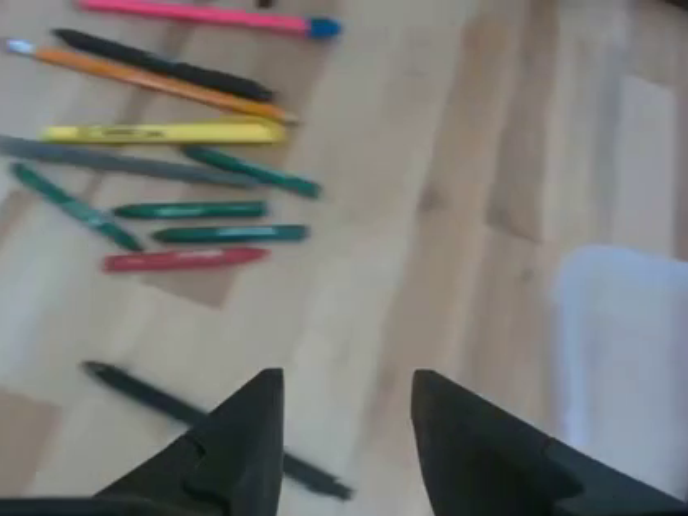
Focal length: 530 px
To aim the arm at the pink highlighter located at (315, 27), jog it 0.1 centimetres left and 10.3 centimetres up.
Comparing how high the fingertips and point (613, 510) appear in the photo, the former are higher.
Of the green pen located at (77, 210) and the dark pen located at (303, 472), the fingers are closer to the dark pen.
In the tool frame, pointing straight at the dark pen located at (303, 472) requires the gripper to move down.
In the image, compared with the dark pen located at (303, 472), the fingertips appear higher.
